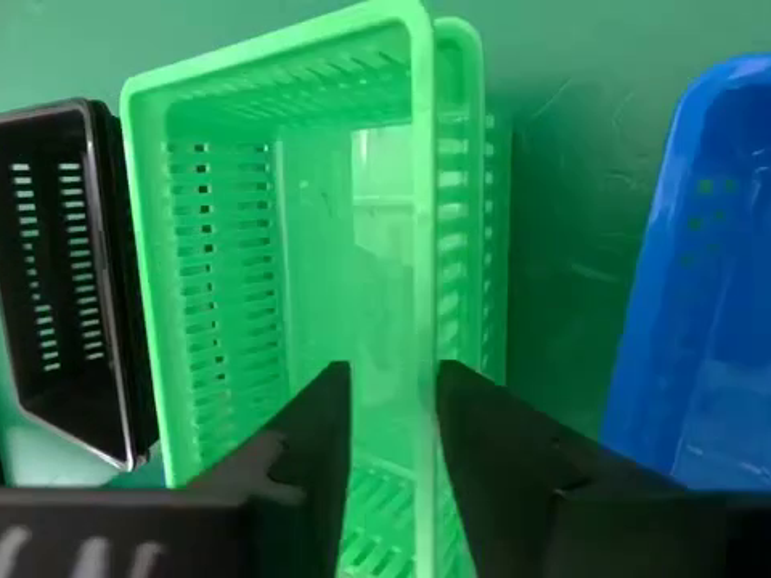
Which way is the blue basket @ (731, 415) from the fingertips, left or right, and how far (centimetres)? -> 9 centimetres to the right
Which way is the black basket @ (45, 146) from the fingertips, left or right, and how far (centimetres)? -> 16 centimetres to the left
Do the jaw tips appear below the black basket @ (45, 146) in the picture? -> yes
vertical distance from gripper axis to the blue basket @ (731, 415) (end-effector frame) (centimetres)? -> 2 centimetres down
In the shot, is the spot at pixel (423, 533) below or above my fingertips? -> below
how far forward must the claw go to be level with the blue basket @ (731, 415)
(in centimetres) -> 2 centimetres
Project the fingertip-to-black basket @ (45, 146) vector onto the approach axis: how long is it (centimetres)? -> 18 centimetres
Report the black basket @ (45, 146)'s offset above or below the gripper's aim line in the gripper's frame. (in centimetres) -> 3 centimetres up
